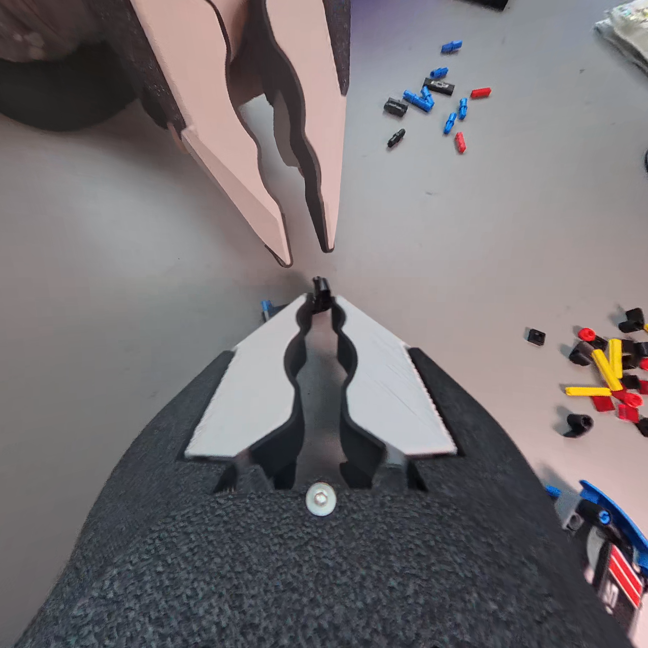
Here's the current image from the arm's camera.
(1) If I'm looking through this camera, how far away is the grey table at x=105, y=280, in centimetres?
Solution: 16.2
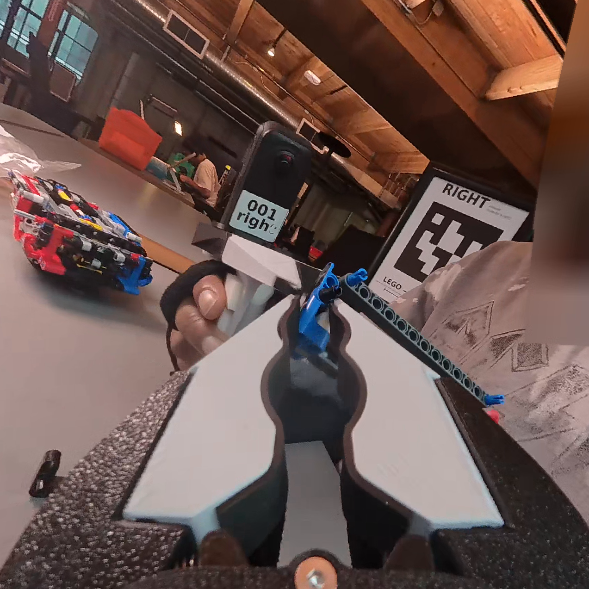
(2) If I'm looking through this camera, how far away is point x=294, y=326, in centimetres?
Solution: 12.7
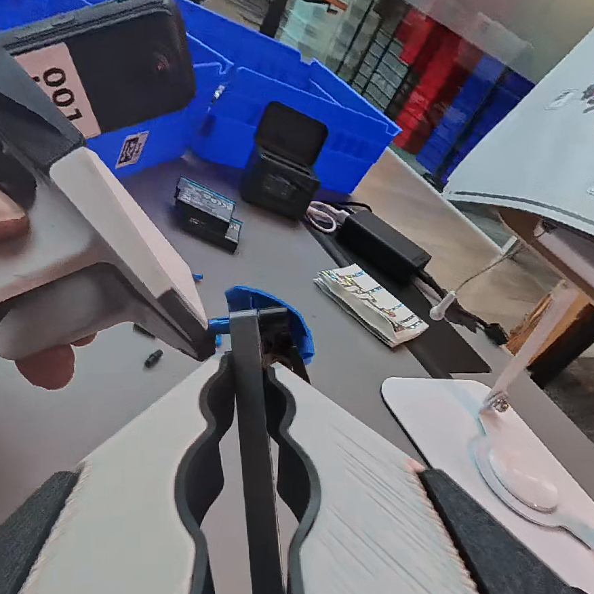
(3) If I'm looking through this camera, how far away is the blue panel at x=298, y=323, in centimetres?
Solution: 16.2
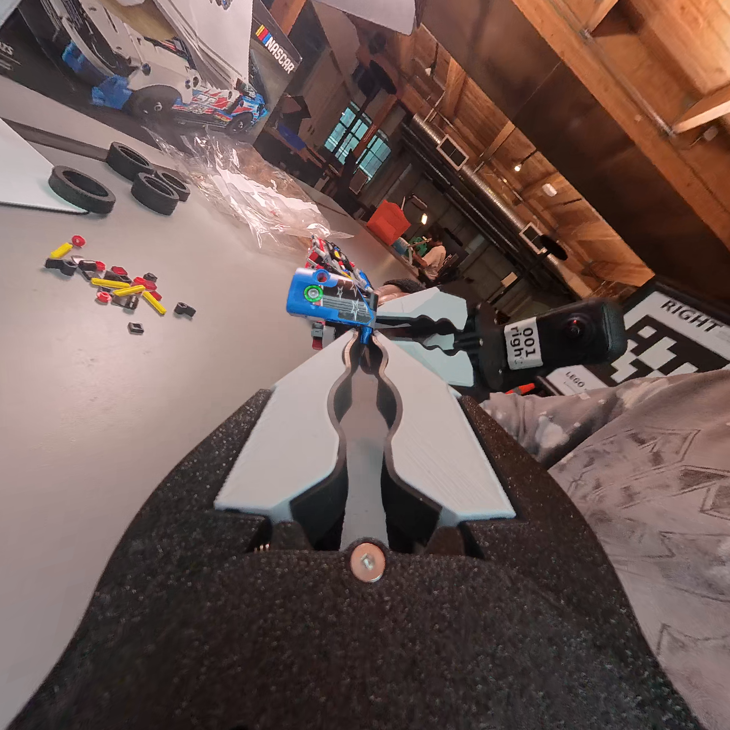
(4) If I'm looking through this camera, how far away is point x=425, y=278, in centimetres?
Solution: 376.2
